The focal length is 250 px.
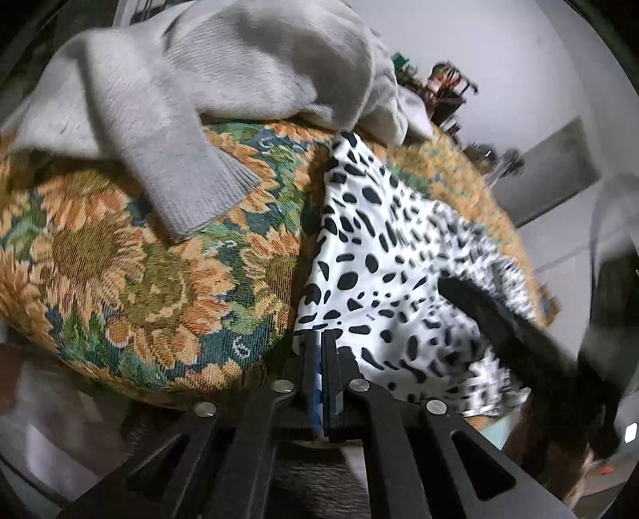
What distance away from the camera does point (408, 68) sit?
1530mm

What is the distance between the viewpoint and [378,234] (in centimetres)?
17.1

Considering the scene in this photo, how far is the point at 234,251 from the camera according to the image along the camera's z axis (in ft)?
0.456

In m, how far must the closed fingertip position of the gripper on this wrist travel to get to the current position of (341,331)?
0.019

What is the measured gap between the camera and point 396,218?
0.664ft

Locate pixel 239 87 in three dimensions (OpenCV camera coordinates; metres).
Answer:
(-0.061, -0.143, 0.145)

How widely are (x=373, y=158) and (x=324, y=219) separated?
0.099m

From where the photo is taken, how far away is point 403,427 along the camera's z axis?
5.6 centimetres

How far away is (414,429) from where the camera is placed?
61 mm

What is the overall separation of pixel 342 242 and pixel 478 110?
297.6cm

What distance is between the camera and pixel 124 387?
89 mm

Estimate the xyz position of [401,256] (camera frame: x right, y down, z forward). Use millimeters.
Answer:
(65, -11, 183)

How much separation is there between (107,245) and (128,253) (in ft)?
0.051

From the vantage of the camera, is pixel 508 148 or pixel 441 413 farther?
pixel 508 148

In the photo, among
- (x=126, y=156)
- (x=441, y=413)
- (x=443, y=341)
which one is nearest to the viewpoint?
(x=441, y=413)

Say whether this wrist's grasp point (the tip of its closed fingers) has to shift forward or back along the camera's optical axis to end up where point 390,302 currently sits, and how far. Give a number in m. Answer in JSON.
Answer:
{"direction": "forward", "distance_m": 0.036}

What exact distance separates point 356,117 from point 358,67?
0.057m

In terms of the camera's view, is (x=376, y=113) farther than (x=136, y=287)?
Yes

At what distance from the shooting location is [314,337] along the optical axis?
114 mm

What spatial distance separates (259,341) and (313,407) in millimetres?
68

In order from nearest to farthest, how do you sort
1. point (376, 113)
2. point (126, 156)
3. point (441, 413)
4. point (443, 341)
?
1. point (441, 413)
2. point (126, 156)
3. point (443, 341)
4. point (376, 113)

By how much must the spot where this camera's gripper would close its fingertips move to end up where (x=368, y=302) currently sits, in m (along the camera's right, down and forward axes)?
(0.034, -0.014, 0.029)

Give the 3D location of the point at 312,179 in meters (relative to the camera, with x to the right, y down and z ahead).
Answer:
(-0.004, -0.074, 0.190)

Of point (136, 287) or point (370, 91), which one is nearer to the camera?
point (136, 287)

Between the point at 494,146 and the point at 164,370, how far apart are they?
11.359 feet

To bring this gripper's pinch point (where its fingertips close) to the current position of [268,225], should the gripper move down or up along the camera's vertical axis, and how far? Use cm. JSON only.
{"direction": "up", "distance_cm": 6.4}

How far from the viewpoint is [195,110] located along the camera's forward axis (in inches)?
5.35
